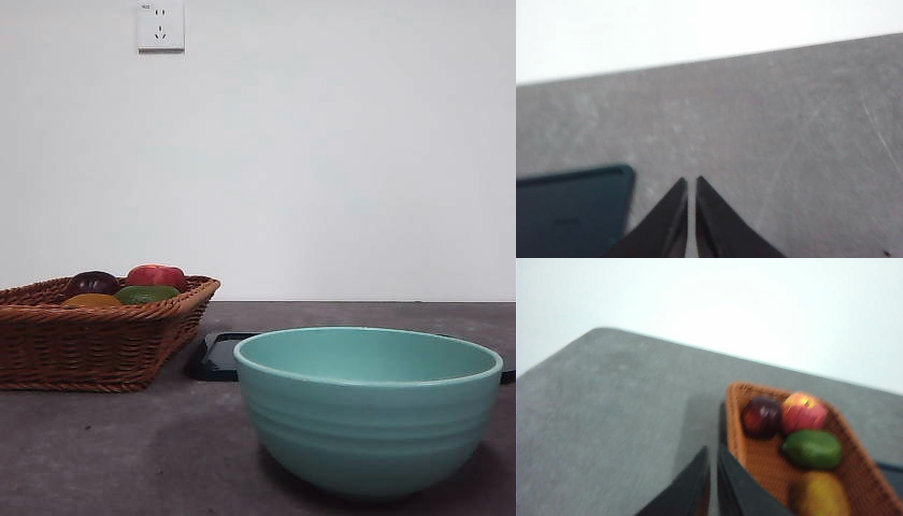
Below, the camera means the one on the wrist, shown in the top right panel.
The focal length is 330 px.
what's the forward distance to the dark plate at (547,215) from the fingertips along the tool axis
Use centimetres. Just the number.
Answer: 20.3
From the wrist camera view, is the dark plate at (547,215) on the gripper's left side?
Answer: yes
